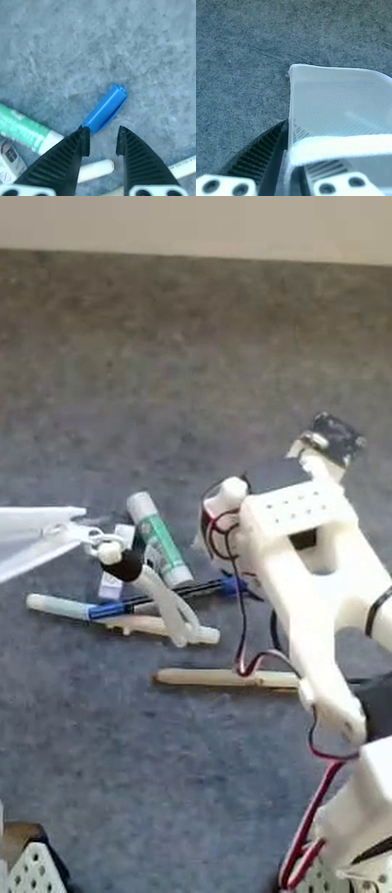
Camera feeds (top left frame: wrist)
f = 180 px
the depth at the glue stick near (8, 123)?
It's 139 millimeters away.
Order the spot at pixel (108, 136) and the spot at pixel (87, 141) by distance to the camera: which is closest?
That would be the spot at pixel (87, 141).
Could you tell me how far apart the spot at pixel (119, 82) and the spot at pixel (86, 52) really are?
Approximately 32 millimeters.
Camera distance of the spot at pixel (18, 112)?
Somewhere near 155 millimeters.
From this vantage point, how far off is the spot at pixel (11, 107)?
That's 155 millimeters.
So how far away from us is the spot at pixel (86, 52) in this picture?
132 millimeters.
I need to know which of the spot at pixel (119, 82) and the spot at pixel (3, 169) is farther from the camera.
My answer is the spot at pixel (3, 169).
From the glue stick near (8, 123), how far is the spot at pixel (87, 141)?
~64 millimeters
